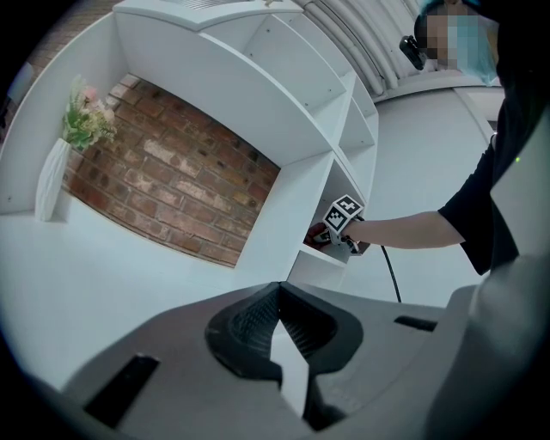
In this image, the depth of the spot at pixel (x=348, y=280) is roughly 66.9 cm.
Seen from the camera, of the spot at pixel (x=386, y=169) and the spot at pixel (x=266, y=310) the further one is the spot at pixel (x=386, y=169).
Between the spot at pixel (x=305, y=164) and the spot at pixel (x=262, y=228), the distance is 23.3 cm.
